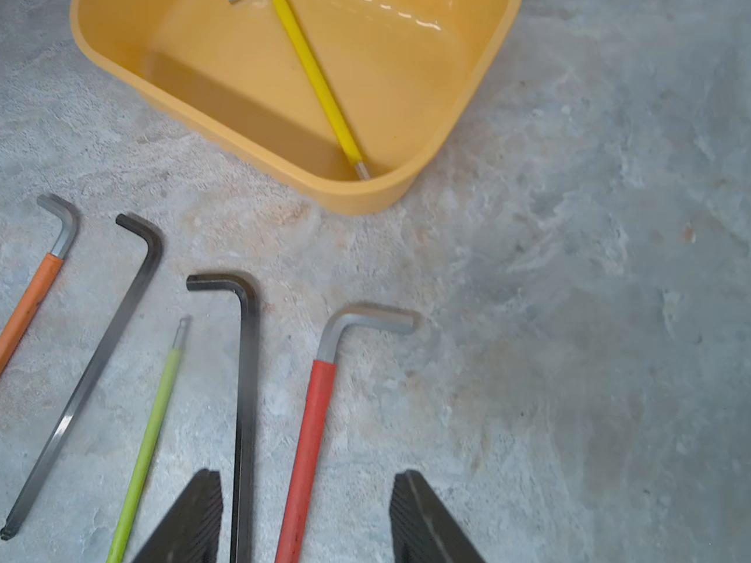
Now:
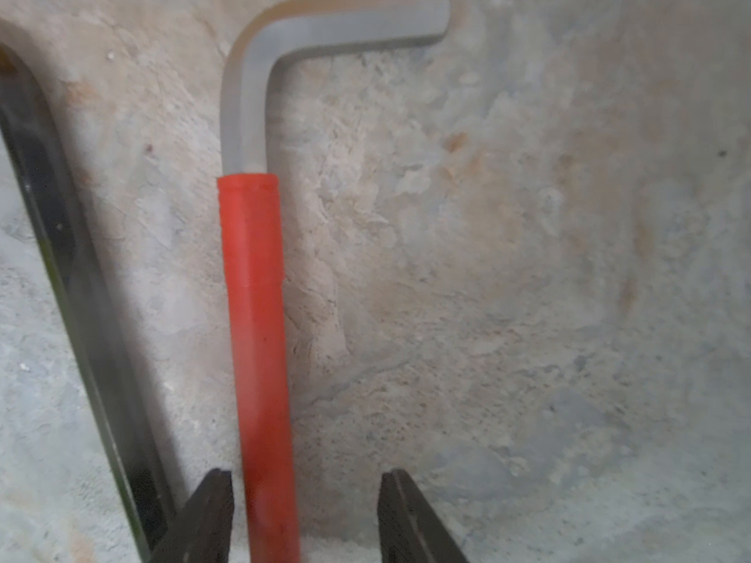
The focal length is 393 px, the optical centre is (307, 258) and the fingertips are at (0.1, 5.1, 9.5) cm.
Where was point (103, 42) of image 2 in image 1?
[285, 293]
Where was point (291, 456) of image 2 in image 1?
[311, 486]
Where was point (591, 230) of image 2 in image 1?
[462, 429]
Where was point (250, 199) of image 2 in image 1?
[324, 371]
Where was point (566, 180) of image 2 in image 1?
[454, 404]
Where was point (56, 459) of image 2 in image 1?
[206, 455]
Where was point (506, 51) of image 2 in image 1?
[437, 345]
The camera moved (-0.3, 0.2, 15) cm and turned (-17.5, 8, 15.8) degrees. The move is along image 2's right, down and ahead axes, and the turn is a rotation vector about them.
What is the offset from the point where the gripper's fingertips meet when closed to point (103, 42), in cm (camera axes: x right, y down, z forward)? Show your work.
Same point in image 1: (285, 293)
Lens distortion: small, but non-square pixels can throw off triangulation
Depth ≈ 9.7 cm
Right of the camera ≈ -5.1 cm
Down from the camera ≈ -5.0 cm
From the fingertips = (right, down, depth) - fingertips = (-5.1, -5.0, 9.7) - (0.1, 5.1, 9.5) = (-5.2, -10.1, 0.2) cm
Would closing now pinch that exact spot? no
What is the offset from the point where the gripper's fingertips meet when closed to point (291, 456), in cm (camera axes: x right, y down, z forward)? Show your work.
Same point in image 1: (311, 486)
Lens distortion: small, but non-square pixels can throw off triangulation
Depth ≈ 9.7 cm
Right of the camera ≈ -0.4 cm
Down from the camera ≈ 4.6 cm
From the fingertips = (right, down, depth) - fingertips = (-0.4, 4.6, 9.7) - (0.1, 5.1, 9.5) = (-0.5, -0.5, 0.2) cm
Would closing now pinch that exact spot? yes
